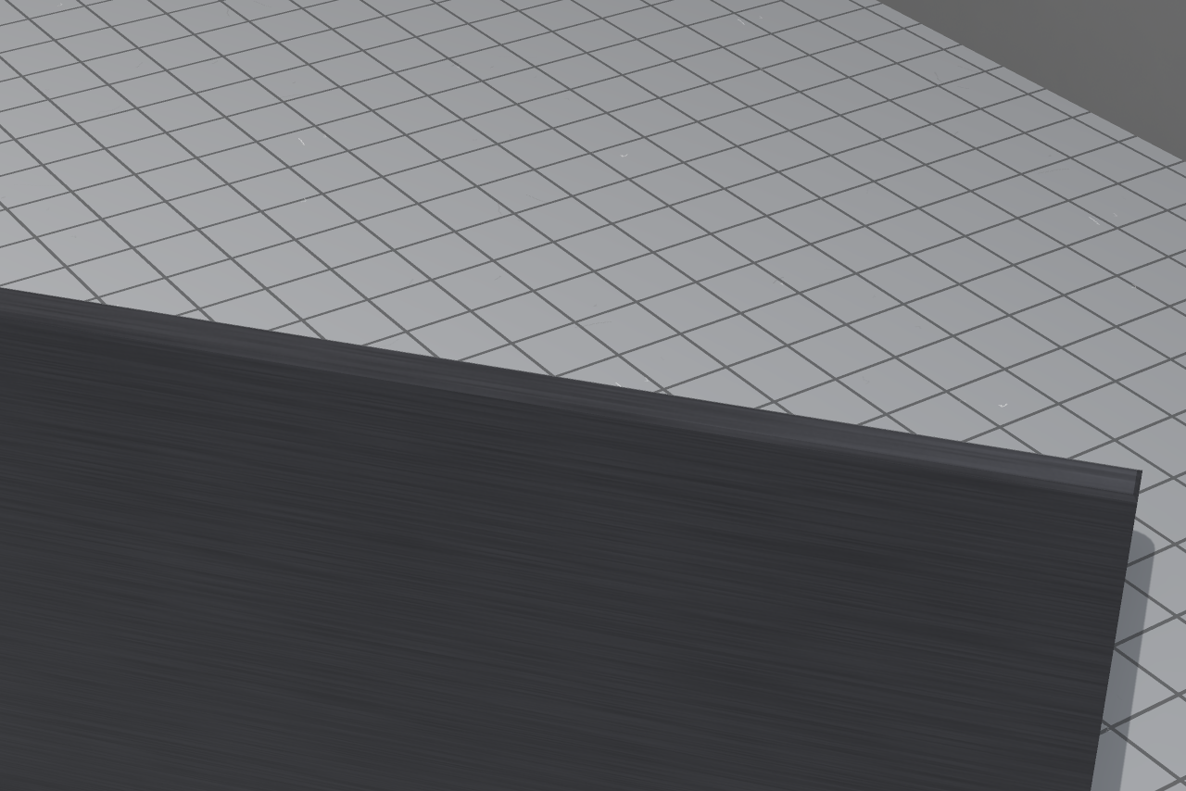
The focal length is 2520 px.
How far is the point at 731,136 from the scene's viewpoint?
3.479 ft

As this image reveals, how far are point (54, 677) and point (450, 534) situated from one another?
0.142 metres

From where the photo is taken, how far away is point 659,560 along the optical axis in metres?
0.518

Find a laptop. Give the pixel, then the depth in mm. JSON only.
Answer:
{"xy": [518, 579], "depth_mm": 536}

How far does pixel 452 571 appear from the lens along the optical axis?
54.1 cm

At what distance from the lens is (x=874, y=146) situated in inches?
41.53

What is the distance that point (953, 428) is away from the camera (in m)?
0.871

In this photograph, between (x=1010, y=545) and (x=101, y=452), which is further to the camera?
(x=101, y=452)

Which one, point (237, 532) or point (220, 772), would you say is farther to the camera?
point (220, 772)

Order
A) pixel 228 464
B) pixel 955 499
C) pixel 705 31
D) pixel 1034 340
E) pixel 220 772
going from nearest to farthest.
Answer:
pixel 955 499 < pixel 228 464 < pixel 220 772 < pixel 1034 340 < pixel 705 31

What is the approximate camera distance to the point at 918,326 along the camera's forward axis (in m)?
0.929

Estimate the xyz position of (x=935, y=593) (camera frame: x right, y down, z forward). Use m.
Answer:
(0.068, 0.039, 0.502)

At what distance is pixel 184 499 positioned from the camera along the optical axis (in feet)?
1.794

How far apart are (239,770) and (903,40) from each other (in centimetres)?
62.1

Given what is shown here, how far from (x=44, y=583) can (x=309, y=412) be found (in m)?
0.112

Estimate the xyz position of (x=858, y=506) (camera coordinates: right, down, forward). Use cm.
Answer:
(5.1, 2.1, 48.8)

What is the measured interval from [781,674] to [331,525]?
101mm

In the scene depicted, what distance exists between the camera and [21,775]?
664 millimetres
